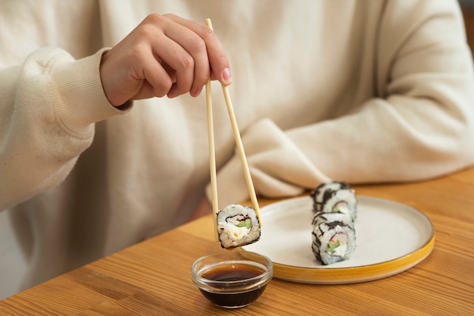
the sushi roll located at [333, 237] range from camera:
86.6 cm
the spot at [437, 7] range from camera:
123.5 cm
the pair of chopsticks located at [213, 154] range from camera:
83.8 cm
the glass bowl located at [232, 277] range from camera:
82.2 cm
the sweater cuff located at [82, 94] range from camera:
91.3 cm
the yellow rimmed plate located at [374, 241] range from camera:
93.0 cm
